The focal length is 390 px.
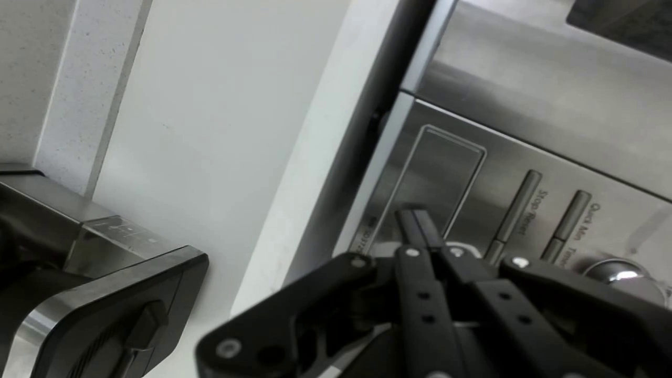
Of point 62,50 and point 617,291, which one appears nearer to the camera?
point 617,291

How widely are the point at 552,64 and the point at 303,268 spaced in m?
0.149

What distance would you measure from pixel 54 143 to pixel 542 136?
685 millimetres

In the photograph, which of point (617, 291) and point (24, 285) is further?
point (24, 285)

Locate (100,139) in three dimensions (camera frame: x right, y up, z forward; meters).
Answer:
(-0.364, 0.078, 0.589)

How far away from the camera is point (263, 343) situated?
0.086 meters

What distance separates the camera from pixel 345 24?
164 millimetres

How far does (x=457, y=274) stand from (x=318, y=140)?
8.8 centimetres

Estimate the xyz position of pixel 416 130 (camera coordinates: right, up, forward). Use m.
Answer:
(0.035, 0.027, 0.175)

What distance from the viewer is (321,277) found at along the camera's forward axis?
110 mm

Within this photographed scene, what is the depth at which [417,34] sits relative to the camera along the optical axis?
0.708 ft

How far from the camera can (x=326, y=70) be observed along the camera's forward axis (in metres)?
0.168

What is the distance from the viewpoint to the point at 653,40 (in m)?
0.156

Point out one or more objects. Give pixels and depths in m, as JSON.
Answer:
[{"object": "Quick Min bar", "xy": [574, 214], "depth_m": 0.167}, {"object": "round knob", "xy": [625, 279], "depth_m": 0.156}, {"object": "large rectangular button", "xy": [440, 168], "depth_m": 0.175}]

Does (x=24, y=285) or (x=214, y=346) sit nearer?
(x=214, y=346)

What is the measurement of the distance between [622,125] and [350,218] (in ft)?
0.402

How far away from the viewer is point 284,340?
8.8 cm

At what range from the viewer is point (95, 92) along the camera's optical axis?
58.2 centimetres
